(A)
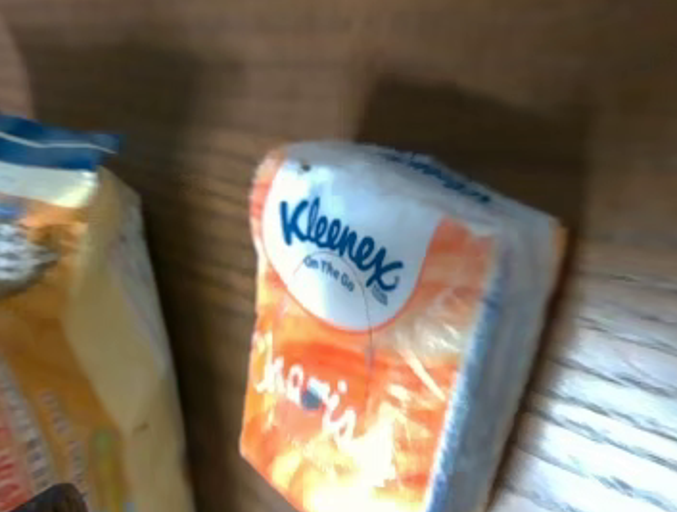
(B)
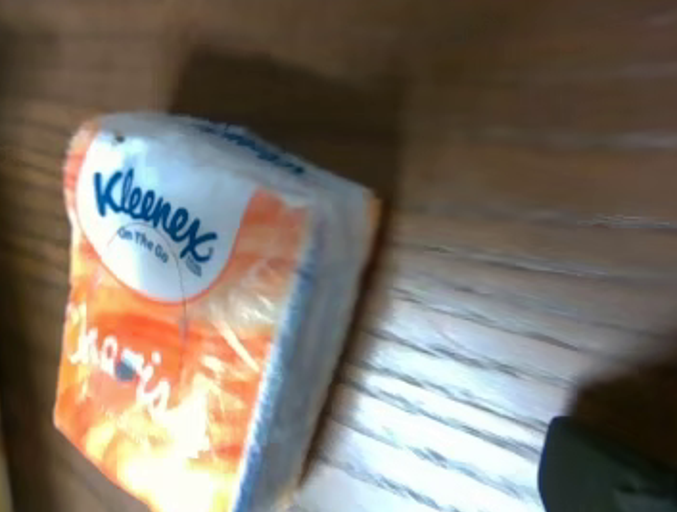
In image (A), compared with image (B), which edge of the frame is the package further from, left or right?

Left.

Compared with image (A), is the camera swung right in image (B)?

Yes.

